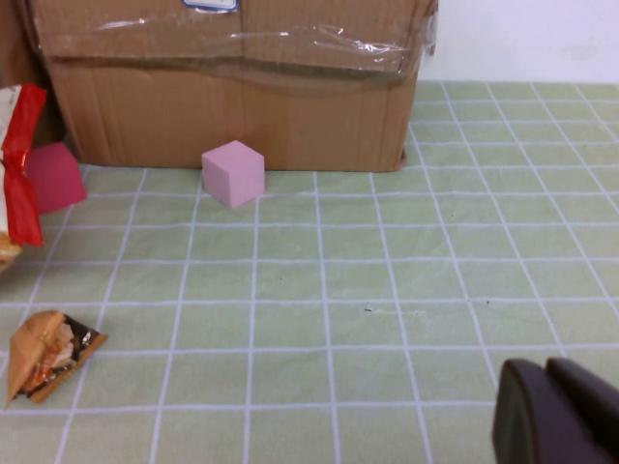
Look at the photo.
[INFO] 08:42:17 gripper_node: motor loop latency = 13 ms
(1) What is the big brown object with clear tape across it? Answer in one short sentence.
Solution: It is a cardboard box.
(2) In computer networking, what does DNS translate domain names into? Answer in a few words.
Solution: IP addresses
(3) Give me the range from the camera to the surface at 281,81. (Unit: mm) Number only.
Solution: 492
(4) Estimate the camera's range to the pink foam cube at 233,172. (Unit: mm) Number only.
Solution: 491
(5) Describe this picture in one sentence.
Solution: A green tiled surface with pale grout lines holds a taped cardboard box, a couple of pink blocks, some packaging at the left and a small crinkled wrapper, with part of a dark gripper at the lower right.
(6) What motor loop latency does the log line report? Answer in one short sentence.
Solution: The motor loop latency is 13 ms.
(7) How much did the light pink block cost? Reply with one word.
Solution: Unknown
